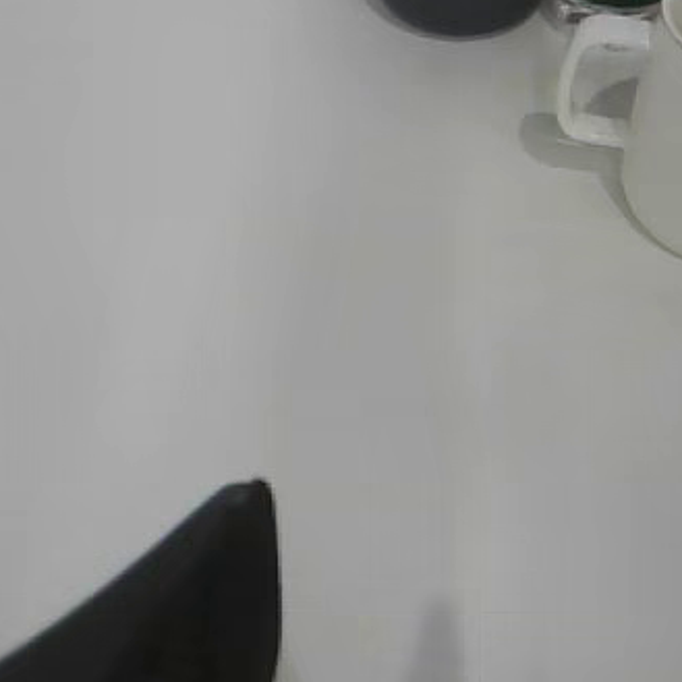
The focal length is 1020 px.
How should I move — left/right, up/down — so the gripper aims at the white handle, in m? Answer: Right: 0.036 m, then up: 0.023 m
Measured only along the gripper's pointing direction, how far away from the fingertips is the white handle, in m? Answer: ~0.287 m
